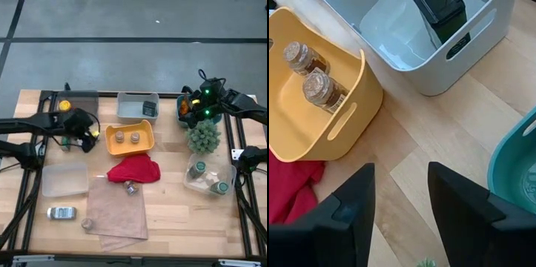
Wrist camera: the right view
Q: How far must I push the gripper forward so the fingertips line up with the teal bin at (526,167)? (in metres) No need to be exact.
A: 0.09m
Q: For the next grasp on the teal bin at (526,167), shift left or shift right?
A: right
